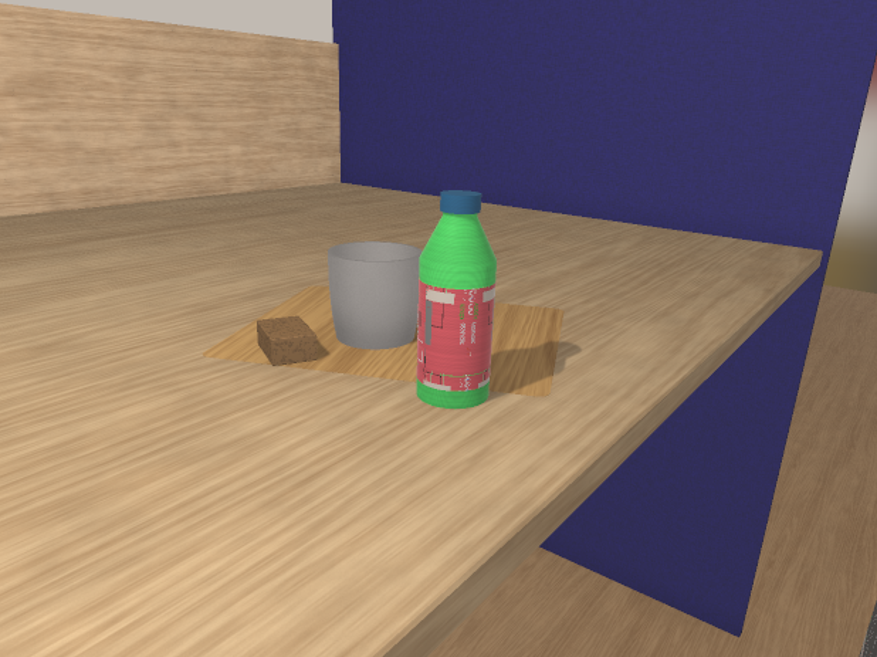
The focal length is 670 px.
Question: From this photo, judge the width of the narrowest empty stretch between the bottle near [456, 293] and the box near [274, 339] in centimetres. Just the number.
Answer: 11

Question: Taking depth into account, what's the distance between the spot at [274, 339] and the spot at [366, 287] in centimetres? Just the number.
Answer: 9

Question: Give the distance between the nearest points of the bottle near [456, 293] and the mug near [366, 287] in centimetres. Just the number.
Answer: 8

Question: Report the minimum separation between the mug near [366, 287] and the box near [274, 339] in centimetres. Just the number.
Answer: 3

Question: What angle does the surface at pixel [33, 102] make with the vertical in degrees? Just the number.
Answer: 0

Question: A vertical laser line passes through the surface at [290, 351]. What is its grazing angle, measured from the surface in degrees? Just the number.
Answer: 0

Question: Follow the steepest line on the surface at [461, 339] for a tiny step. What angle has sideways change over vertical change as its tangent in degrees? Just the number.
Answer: 0

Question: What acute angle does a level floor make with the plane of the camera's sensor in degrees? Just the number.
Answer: 71

